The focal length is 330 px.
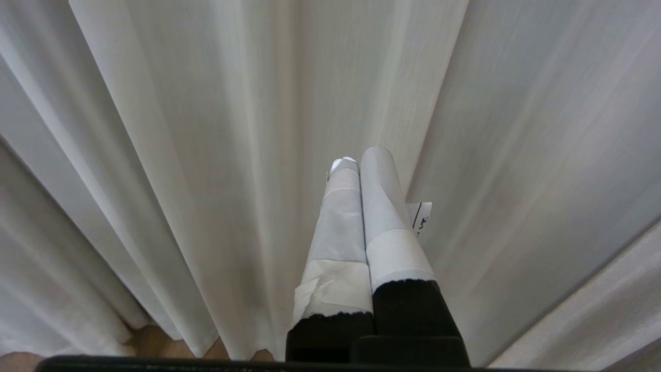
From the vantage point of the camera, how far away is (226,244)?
0.607m

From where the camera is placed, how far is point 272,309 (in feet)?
2.225

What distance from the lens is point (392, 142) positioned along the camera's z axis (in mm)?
441

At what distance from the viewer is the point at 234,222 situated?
0.580 metres

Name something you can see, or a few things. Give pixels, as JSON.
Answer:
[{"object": "curtain", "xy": [206, 128]}]

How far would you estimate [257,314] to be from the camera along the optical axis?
0.796m
